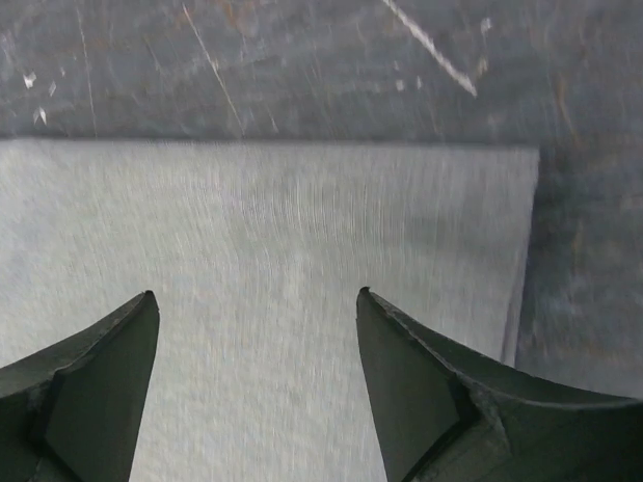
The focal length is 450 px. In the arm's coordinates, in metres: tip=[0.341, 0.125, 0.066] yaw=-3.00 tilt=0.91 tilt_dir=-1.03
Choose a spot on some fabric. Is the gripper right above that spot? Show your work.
Fabric: pixel (11, 236)
Spot straight below the gripper: (316, 279)
Offset right in the picture ≈ -0.213 m
Offset up in the picture ≈ 0.016 m
Picture right, in the arm's axes = (cos(yaw), sin(yaw)) = (cos(-3.00), sin(-3.00)) = (-0.990, -0.141)
Picture up, in the arm's axes = (-sin(yaw), cos(yaw)) = (0.141, -0.990)
Move = offset right × picture right + offset up × picture up = -0.213 × (-0.990, -0.141) + 0.016 × (0.141, -0.990) = (0.213, 0.014) m
Goal = tip + move = (0.341, 0.125) + (0.213, 0.014) = (0.554, 0.139) m
Distance to move = √(0.213² + 0.014²) = 0.213 m
Lined up (within 0.02 m)? 0.213 ≥ 0.02, so no
